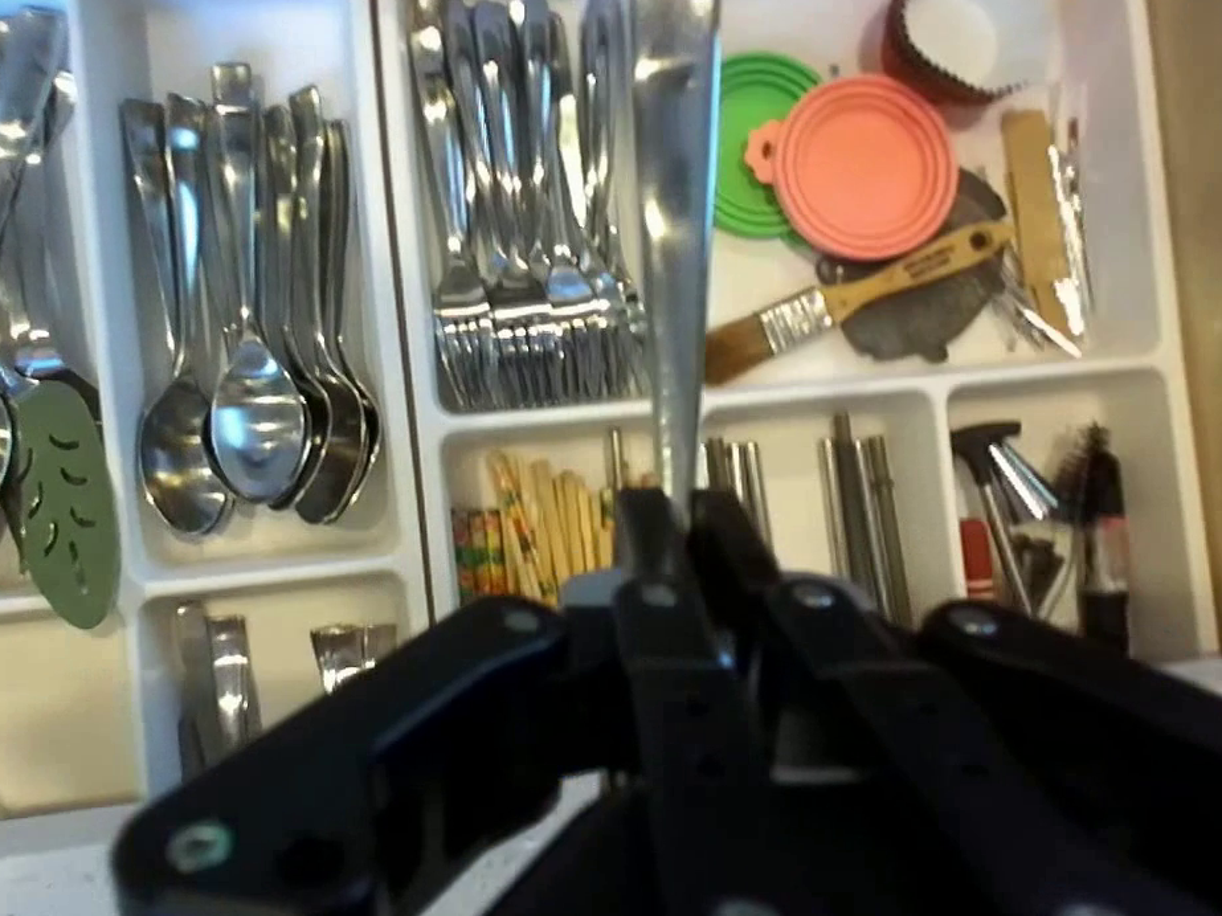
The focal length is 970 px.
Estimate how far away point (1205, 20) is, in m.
0.46
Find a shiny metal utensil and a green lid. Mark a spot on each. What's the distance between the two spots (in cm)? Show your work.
Shiny metal utensil: at (191, 499), depth: about 41.8 cm
Green lid: at (767, 78), depth: about 47.9 cm
Offset in the image plane: about 33.5 cm
Depth offset = 47.9 - 41.8 = 6.1 cm
Total distance = sqrt(offset in the image plane^2 + depth offset^2) = sqrt(33.5^2 + 6.1^2) = 34.1 cm
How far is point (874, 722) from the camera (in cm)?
9.6
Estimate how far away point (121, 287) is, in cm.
42.4
